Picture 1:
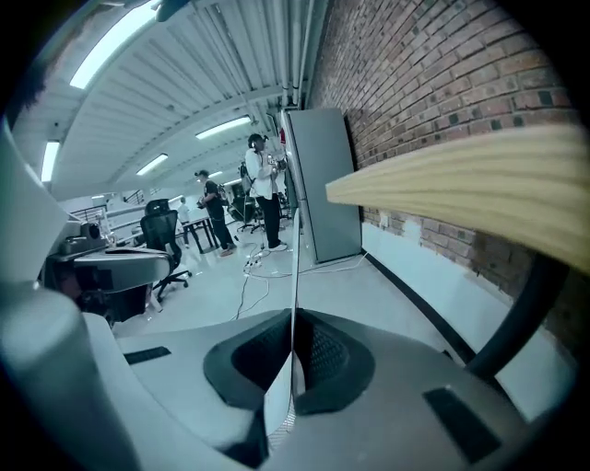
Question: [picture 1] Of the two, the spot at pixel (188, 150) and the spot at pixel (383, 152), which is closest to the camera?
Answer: the spot at pixel (383, 152)

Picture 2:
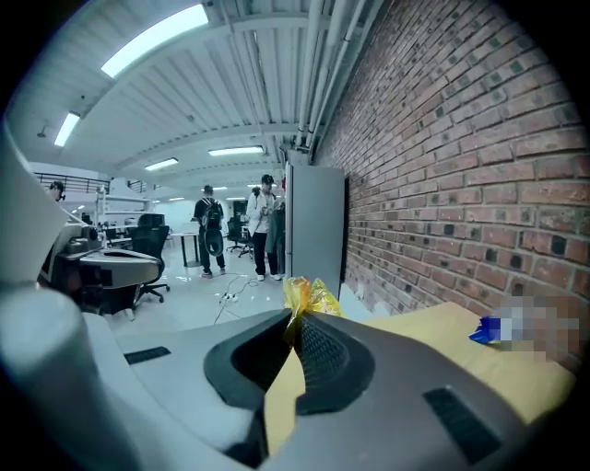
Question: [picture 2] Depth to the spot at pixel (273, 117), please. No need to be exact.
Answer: 2.0m

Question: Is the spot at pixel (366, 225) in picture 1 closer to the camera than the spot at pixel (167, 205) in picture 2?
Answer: yes

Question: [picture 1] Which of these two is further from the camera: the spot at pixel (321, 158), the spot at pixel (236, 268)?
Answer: the spot at pixel (236, 268)

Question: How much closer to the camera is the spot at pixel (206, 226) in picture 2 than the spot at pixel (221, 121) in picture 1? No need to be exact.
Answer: 0.3m

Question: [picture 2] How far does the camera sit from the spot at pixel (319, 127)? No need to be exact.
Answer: 2.1m

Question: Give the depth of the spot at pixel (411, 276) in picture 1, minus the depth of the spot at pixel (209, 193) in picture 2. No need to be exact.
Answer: -1.4m

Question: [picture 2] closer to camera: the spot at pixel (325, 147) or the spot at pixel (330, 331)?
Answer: the spot at pixel (330, 331)

